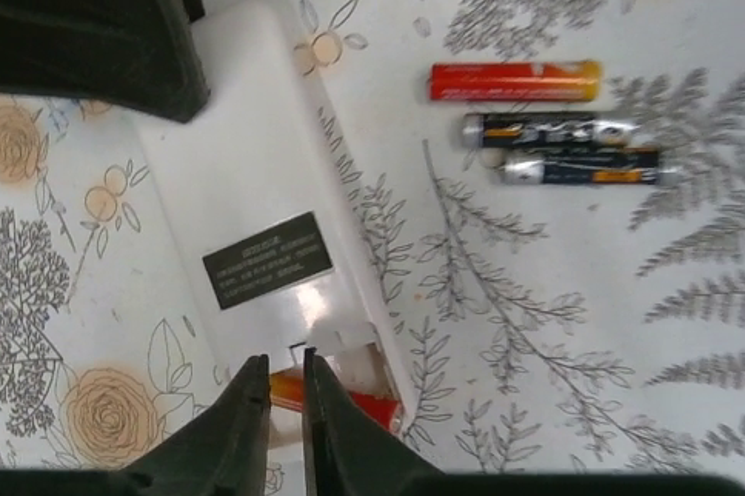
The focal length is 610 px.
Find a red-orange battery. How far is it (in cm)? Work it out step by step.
Position in the image: (456, 82)
Opposite edges: (430, 80), (599, 80)
Apparent span = 599 - 430 = 169 px
True span ≈ 4.2 cm
Distance = focal length * true span / apparent span = 610 * 4.2 / 169 = 15.2 cm
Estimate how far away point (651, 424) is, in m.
0.168
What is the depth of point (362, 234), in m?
0.180
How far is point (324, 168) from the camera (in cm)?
17.2
